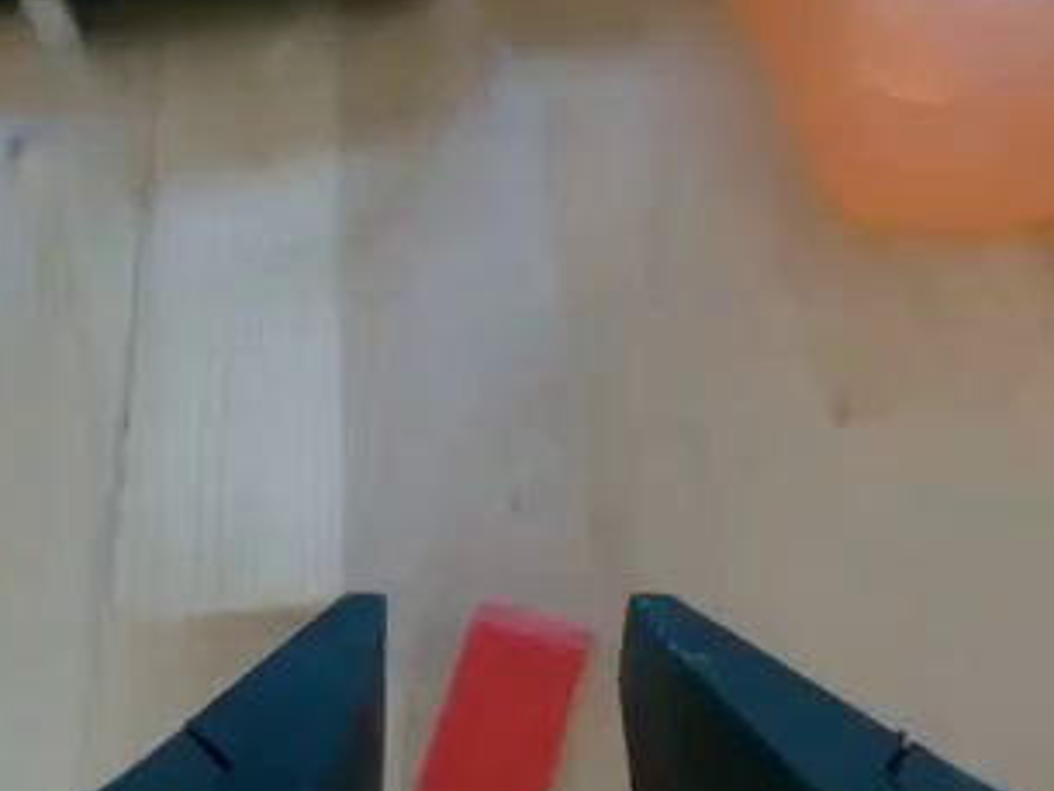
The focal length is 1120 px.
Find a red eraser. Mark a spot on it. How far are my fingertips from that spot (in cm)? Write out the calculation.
Where the fingertips would meet: at (515, 649), depth ~ 11.0 cm
Red eraser: at (495, 737), depth ~ 18.7 cm
Forward = object depth - fingertip depth = 18.7 - 11.0 = 7.7 cm
Right of the fingertips ~ 0.4 cm
Down from the fingertips ~ 2.8 cm
Total distance = sqrt(forward**2 + right**2 + down**2) = sqrt(7.7**2 + 0.4**2 + 2.8**2) = 8.2 cm
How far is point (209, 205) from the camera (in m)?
0.263
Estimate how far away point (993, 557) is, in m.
0.192
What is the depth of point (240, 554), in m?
0.214
